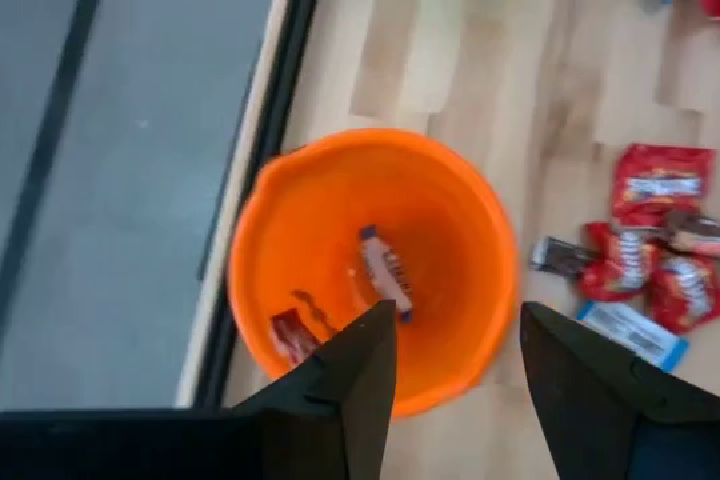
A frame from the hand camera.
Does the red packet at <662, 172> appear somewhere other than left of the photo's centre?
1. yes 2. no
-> 1
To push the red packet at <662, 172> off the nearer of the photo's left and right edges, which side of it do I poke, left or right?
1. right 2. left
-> 2
